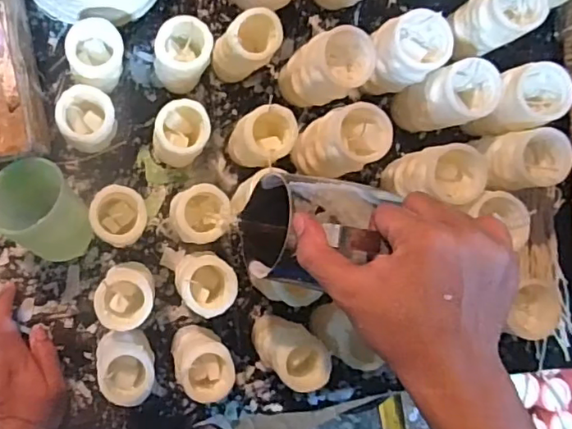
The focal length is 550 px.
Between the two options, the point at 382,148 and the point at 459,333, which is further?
the point at 382,148

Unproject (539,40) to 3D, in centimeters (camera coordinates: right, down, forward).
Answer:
(30.0, -21.4, 72.3)

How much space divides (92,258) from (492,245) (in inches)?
15.16

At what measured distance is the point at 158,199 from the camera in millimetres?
586

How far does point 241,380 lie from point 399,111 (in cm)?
35.2

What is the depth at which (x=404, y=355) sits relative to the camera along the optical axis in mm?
354

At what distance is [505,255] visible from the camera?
0.366 metres

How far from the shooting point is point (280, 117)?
518mm

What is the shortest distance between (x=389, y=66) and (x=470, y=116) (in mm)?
97

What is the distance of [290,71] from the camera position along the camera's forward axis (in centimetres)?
58.3

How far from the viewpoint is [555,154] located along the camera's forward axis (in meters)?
0.613

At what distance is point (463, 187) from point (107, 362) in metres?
0.382

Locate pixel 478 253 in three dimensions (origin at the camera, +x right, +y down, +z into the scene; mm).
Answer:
(111, 23, 356)

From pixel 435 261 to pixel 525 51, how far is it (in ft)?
1.624

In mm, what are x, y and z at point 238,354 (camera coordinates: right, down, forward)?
(-57, 153, 609)

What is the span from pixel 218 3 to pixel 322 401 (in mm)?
460

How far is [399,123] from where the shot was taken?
26.21 inches

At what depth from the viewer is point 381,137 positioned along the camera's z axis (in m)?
0.543

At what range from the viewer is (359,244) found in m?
0.385
